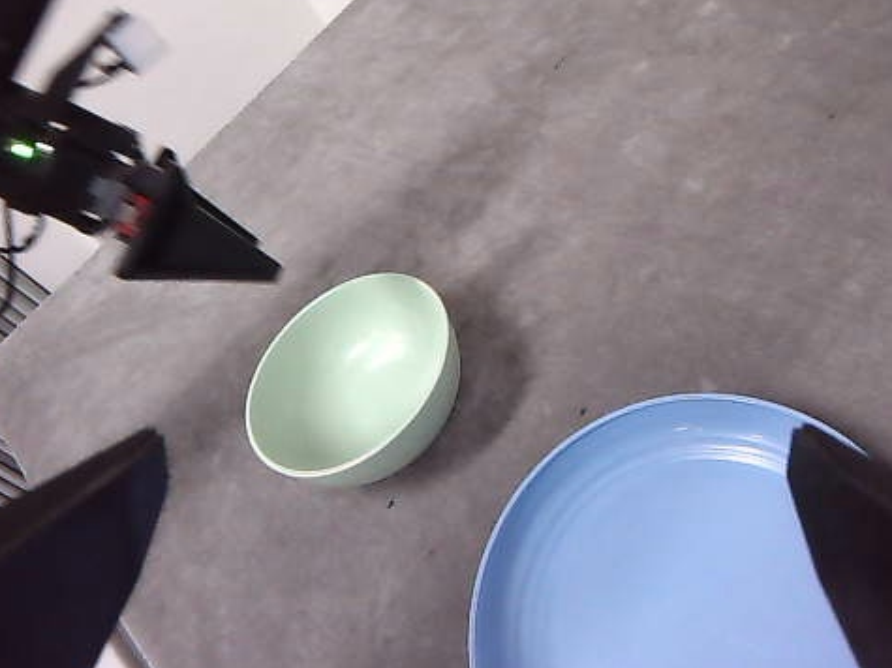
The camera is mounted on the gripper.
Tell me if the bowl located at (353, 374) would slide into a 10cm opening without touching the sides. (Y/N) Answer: N
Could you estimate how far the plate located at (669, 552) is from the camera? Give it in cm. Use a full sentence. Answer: Seen from the camera, the plate located at (669, 552) lies at a depth of 39cm.
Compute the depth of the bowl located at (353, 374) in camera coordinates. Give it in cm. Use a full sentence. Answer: The z-distance from the camera to the bowl located at (353, 374) is 56cm.
